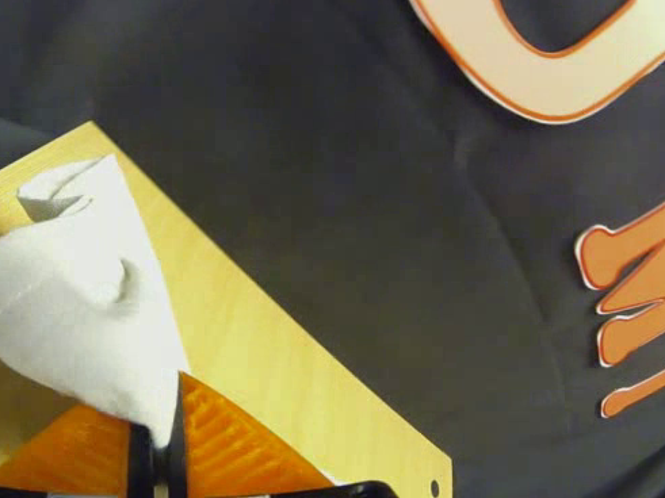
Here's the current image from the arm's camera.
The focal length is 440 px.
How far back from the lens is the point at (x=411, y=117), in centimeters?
Approximately 48.3 cm.
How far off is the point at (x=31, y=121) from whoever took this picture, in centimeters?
Approximately 41.8 cm.
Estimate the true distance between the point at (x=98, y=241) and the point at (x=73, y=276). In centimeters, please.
Approximately 2.5 cm.
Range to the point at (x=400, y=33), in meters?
Approximately 0.423 m.
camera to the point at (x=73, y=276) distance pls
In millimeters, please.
Approximately 135 mm.
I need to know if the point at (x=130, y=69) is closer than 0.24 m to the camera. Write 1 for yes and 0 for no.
0
